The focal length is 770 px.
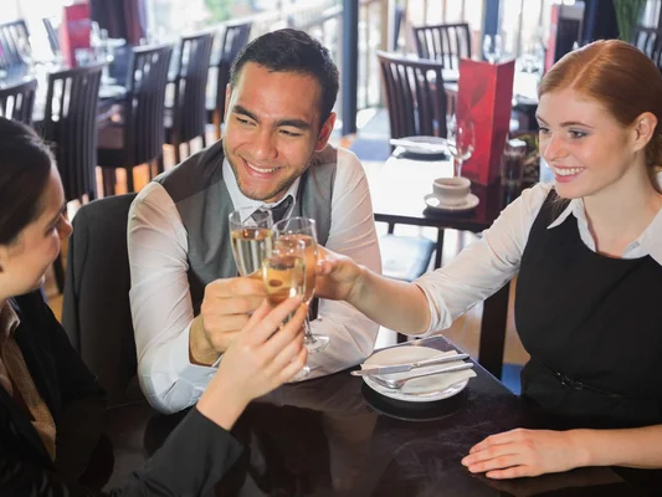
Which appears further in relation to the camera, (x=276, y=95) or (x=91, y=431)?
(x=276, y=95)

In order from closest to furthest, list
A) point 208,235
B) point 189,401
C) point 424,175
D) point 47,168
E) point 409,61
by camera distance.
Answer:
point 47,168 < point 189,401 < point 208,235 < point 424,175 < point 409,61

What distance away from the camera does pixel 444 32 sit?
5371 mm

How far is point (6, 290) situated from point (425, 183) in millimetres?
1810

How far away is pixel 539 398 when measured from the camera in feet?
5.42

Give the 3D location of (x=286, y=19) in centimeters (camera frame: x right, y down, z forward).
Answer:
(-38, -195, 659)

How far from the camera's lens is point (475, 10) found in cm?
628

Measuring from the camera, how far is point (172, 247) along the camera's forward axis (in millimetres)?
1677

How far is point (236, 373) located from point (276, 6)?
20.4ft

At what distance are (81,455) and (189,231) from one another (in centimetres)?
60

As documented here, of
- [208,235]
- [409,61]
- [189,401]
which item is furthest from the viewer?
[409,61]

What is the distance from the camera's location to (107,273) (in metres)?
1.62

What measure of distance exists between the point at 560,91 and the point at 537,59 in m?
3.45

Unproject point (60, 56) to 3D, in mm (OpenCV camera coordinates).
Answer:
(-1855, -1315, 5271)

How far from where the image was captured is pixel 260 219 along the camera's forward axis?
1.25 meters

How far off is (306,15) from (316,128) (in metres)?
5.45

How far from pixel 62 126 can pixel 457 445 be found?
2923mm

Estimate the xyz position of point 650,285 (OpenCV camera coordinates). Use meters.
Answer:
(0.62, 0.07, 1.53)

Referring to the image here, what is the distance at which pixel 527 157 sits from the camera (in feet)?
8.69

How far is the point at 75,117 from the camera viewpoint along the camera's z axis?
3673 mm

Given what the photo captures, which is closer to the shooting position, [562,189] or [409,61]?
[562,189]

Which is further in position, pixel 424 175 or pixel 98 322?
pixel 424 175

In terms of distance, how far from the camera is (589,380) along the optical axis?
159cm
